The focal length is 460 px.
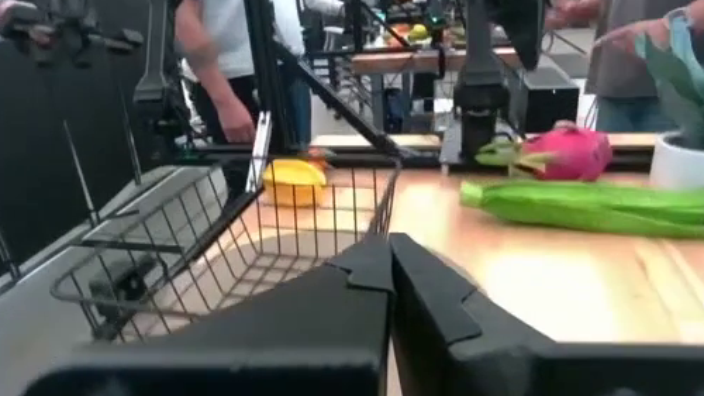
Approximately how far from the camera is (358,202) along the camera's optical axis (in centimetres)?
70.4

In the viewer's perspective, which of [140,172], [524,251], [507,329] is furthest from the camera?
[140,172]

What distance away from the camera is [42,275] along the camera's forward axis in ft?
7.213

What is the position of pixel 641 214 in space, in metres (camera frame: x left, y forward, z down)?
(-0.347, 0.552, 0.020)

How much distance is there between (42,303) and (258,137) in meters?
1.789

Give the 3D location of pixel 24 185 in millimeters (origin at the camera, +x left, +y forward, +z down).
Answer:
(1651, 2211, -63)

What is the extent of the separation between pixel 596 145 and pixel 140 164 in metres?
3.070

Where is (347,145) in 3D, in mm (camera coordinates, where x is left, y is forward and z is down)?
(11, 894, -104)

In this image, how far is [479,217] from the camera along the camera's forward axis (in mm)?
630

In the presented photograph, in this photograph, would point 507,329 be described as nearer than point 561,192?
Yes

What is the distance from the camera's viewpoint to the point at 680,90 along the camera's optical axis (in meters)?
0.568

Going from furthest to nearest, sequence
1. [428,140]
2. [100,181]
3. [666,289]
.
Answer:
[100,181], [428,140], [666,289]

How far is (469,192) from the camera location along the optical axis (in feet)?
2.013

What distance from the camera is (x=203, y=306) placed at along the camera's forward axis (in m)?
0.491

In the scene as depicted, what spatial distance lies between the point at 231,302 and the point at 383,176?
1.242ft

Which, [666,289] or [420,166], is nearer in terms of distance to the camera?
[666,289]

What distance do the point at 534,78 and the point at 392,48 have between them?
1.026 metres

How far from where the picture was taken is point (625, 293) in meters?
0.465

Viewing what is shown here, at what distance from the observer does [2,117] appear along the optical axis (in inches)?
81.28

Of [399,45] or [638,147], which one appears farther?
[399,45]

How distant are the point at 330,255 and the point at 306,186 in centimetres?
13.5

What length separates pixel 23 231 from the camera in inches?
87.53

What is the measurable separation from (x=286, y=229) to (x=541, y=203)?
0.337m
